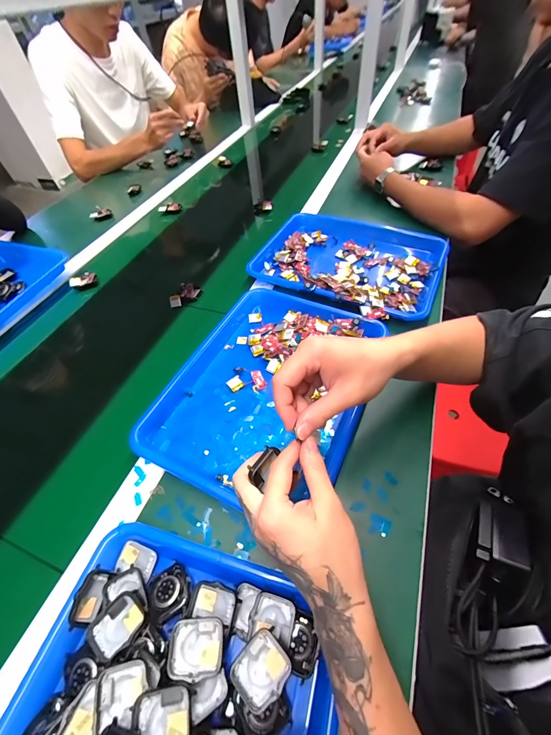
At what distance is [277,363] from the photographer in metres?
0.46

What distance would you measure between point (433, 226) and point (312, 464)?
64.2 centimetres

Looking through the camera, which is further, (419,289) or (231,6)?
(231,6)

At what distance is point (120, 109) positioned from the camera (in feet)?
3.32

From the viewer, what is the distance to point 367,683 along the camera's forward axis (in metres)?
0.20

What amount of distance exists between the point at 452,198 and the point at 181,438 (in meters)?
0.65

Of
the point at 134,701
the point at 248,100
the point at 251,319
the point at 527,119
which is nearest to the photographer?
the point at 134,701

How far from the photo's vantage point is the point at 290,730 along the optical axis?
0.777 ft

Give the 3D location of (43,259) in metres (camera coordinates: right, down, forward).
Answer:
(-0.468, -0.218, 0.618)

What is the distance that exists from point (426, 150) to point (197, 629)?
1063 millimetres

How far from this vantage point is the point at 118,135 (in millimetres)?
1045

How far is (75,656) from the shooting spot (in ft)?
0.89

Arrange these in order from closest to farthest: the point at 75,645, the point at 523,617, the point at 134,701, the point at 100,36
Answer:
1. the point at 134,701
2. the point at 75,645
3. the point at 523,617
4. the point at 100,36

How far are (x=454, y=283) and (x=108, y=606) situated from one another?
0.95 m

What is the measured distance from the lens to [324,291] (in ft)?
1.72

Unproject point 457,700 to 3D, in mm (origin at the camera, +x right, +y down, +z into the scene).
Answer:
(181, 332, 306)

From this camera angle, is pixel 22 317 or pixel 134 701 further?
pixel 22 317

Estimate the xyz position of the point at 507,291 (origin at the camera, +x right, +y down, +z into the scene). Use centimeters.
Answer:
(61.9, -20.3, 82.0)

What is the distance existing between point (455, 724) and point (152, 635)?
0.989ft

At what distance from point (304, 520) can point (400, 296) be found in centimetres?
41.9

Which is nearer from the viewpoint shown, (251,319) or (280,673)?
(280,673)

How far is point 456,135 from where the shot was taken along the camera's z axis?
79.4cm

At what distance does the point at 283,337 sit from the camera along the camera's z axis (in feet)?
1.53
